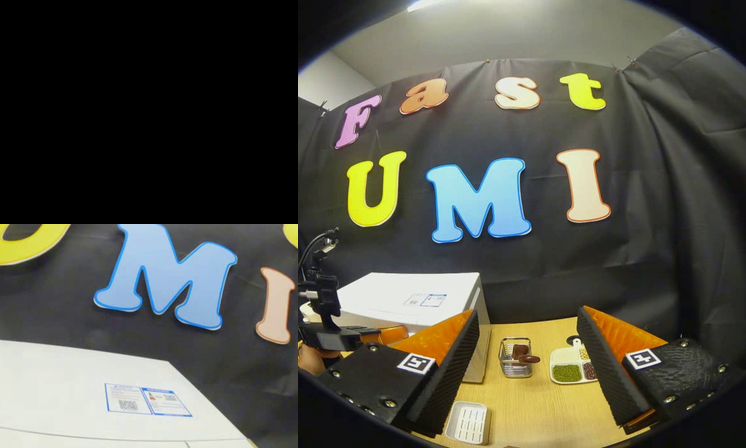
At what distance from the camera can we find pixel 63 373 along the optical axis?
0.742 ft

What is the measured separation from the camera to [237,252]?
59.1 centimetres

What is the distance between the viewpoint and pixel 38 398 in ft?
0.53

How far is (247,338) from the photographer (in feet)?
1.99

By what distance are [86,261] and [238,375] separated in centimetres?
57.5

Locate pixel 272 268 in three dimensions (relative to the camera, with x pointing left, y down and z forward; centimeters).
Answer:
(-43.7, -31.4, 63.1)

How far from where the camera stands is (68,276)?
0.47 meters

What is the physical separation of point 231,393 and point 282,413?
0.927 feet

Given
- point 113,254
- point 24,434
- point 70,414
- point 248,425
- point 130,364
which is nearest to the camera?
point 24,434

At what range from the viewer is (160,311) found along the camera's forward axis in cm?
54.6

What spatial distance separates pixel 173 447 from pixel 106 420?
2.41 inches

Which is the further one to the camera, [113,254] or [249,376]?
[249,376]

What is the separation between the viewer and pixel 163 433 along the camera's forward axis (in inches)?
6.01

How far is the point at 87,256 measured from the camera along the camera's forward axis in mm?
481

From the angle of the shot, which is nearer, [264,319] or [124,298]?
[124,298]

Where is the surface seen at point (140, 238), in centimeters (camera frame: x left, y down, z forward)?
(2.3, -30.8, 50.9)

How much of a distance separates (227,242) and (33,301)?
593mm

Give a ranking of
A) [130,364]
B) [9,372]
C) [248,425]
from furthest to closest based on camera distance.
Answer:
[248,425] > [130,364] > [9,372]

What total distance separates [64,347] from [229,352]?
46.7 centimetres

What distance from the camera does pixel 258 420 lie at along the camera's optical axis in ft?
2.00

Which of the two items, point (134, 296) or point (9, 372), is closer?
point (9, 372)

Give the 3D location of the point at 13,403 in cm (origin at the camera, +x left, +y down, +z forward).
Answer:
(11.7, 5.7, 14.1)

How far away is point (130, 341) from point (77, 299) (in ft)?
0.60
